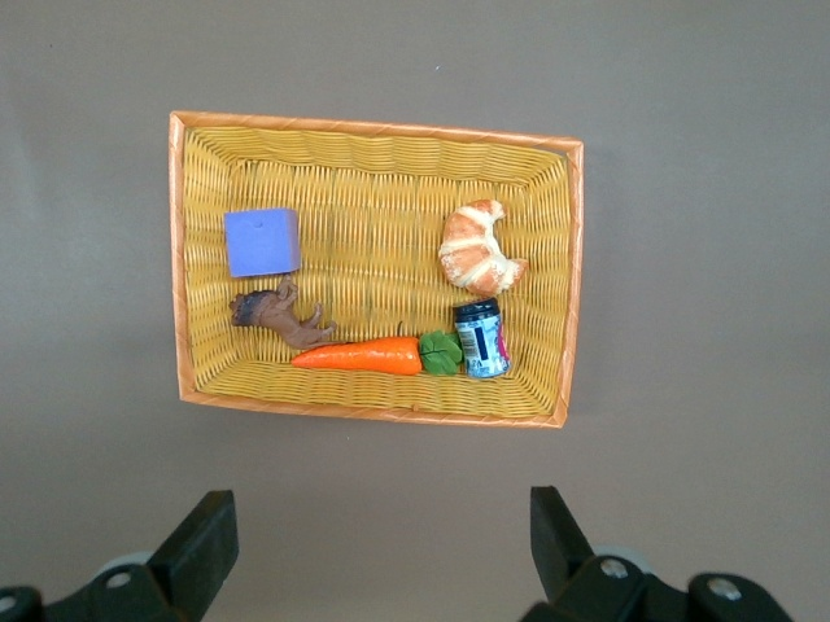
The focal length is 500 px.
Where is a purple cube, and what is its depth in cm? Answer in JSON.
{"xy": [261, 236], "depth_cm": 48.0}
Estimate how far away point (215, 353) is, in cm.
52.6
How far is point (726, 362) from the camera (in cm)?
55.7
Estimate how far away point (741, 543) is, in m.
0.581
